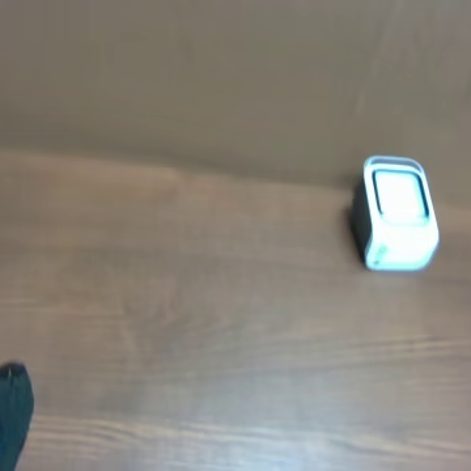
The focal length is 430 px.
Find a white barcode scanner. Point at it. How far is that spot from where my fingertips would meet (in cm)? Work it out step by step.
Where the fingertips would meet: pixel (243, 387), depth: about 9.5 cm
White barcode scanner: pixel (393, 213), depth: about 53.1 cm
Forward = object depth - fingertip depth = 53.1 - 9.5 = 43.6 cm
Right of the fingertips: about 18.3 cm
Down from the fingertips: about -6.2 cm
Total distance = sqrt(forward^2 + right^2 + down^2) = sqrt(43.6^2 + 18.3^2 + (-6.2)^2) = 47.7 cm
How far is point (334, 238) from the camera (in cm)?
58.5
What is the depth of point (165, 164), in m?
0.643
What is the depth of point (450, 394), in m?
0.449
